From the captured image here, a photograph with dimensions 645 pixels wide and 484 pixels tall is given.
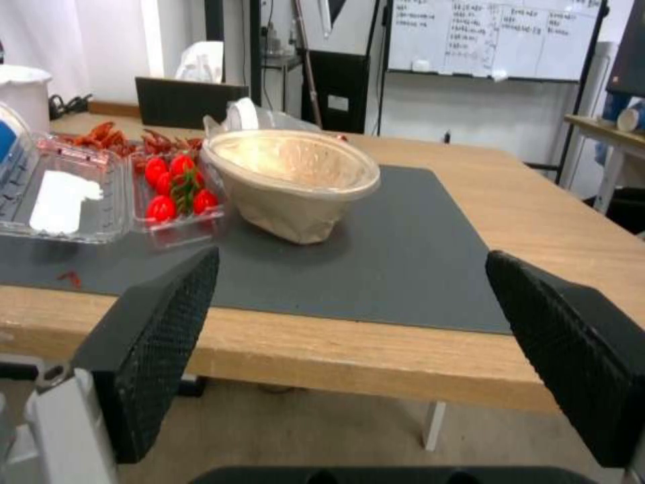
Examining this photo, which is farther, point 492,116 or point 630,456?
point 492,116

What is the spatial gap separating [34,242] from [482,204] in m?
0.57

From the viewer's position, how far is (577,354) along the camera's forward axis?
0.261 ft

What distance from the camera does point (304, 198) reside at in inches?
11.22

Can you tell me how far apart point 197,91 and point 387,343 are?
626 mm

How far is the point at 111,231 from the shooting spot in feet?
0.93

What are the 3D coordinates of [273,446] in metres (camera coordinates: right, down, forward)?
(-0.156, 0.477, 1.016)

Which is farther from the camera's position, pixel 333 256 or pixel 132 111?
pixel 132 111

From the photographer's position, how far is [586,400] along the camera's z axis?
0.257ft

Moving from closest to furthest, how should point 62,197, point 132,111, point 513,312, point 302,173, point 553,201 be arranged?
1. point 513,312
2. point 62,197
3. point 302,173
4. point 553,201
5. point 132,111

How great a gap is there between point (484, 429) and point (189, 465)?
96.6 cm

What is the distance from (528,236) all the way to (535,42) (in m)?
2.51

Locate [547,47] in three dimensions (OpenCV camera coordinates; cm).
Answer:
(162.5, -106.2, 233.4)

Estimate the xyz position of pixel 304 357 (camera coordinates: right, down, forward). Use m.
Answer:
(-0.013, 0.059, 0.224)

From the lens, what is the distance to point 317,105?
2714 millimetres

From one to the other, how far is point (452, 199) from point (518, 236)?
0.10 metres

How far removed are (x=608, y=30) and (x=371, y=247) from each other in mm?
2993

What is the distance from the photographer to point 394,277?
31.1 centimetres

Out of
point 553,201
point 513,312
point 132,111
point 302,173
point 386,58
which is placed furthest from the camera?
point 386,58

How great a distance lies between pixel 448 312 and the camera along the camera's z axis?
0.909 ft

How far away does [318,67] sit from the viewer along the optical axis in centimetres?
261.0

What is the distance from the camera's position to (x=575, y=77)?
7.884 feet

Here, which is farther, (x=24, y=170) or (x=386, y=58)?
(x=386, y=58)
